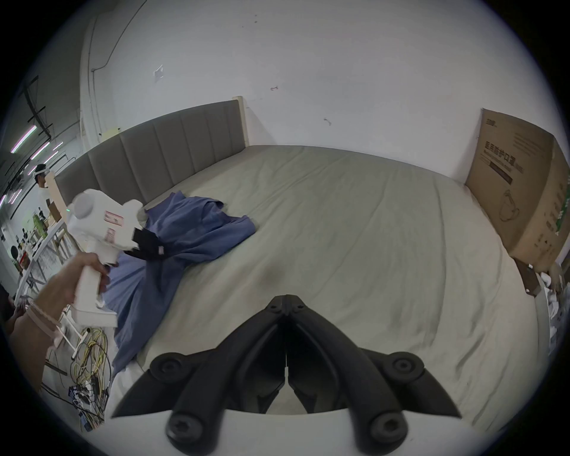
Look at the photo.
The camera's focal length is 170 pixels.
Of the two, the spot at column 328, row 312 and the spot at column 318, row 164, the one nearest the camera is the spot at column 328, row 312.
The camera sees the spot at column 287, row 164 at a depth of 28.5 in.
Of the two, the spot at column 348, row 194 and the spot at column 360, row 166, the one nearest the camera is the spot at column 348, row 194.
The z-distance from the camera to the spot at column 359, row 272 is 11.3 in.
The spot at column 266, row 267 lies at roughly 12.4 in from the camera.
